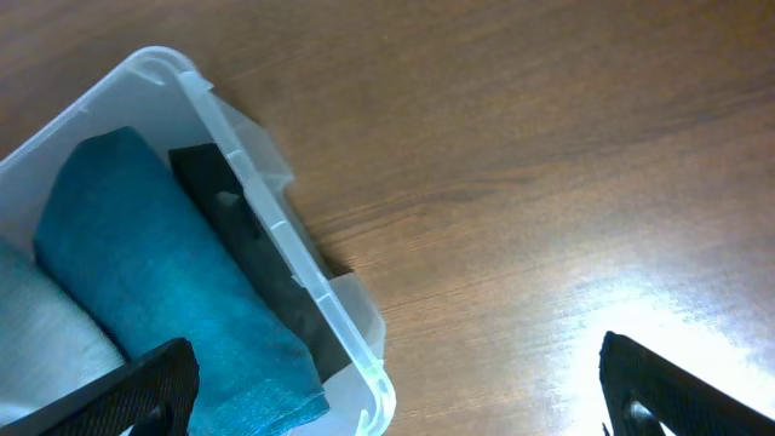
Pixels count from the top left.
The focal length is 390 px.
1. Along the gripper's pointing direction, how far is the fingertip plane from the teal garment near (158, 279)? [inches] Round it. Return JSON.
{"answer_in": 5}
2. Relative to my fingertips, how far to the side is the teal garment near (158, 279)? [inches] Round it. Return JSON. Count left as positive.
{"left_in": 6}
